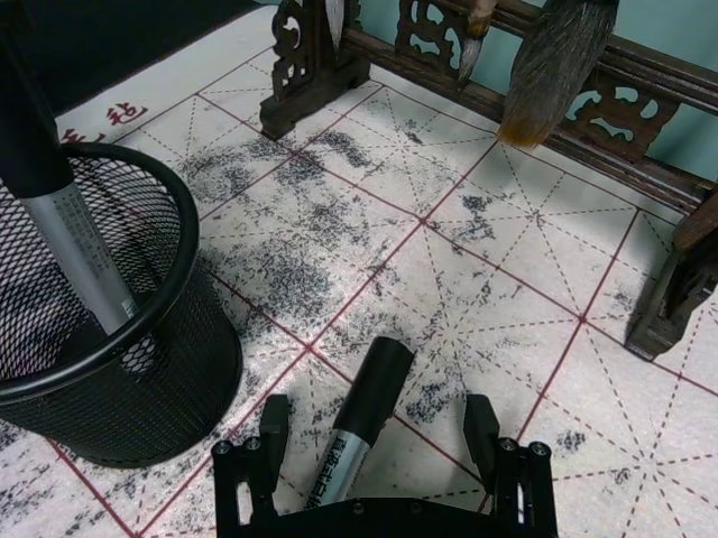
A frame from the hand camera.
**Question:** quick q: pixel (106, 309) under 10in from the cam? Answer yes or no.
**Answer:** Yes.

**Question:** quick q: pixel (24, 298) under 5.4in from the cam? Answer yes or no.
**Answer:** No.

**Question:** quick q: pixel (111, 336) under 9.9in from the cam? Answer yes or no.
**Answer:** Yes.

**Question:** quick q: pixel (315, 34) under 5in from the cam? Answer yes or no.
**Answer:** No.

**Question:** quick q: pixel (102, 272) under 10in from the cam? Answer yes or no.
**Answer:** Yes.

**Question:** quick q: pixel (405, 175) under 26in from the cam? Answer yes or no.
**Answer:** Yes.

